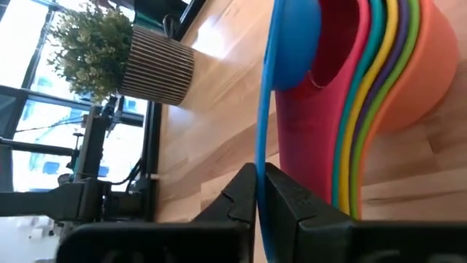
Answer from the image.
1. camera to the ribbed-pot plant distance pls
No need to be exact. Don't use digits.
fifteen inches
2. Set the gripper width for the ribbed-pot plant: how wide is it? No need to be exact. Don't use digits.
five inches
